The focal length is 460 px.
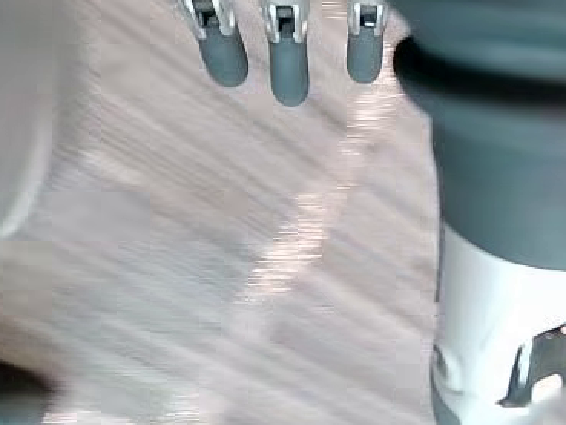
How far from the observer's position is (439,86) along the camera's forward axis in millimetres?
65

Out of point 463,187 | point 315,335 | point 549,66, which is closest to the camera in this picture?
point 549,66

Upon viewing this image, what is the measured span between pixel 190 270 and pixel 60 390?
0.584 feet

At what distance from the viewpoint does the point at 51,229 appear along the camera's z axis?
54.5cm

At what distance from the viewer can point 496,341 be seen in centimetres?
9.0

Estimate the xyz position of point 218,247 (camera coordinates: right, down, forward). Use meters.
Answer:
(-0.076, 0.042, 0.595)

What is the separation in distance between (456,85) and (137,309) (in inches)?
22.18

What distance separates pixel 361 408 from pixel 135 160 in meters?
0.454

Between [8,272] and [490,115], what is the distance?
57.1 centimetres

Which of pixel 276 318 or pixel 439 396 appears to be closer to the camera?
pixel 439 396

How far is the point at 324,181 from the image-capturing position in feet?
2.056

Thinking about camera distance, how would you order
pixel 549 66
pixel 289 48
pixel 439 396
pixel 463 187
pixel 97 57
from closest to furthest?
pixel 549 66
pixel 463 187
pixel 439 396
pixel 289 48
pixel 97 57

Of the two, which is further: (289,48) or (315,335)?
(315,335)

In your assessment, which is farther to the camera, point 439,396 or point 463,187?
point 439,396

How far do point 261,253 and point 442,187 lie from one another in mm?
532

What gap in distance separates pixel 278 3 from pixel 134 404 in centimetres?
55.6

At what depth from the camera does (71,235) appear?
551 mm

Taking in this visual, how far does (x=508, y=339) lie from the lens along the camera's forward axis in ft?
0.292

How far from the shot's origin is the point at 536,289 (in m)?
0.081

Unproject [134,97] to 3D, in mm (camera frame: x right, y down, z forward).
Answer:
(-164, -130, 550)

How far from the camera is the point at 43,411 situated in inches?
22.12

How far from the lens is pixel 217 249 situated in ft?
1.952

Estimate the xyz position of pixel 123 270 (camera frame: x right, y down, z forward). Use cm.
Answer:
(-17.6, 6.4, 56.9)
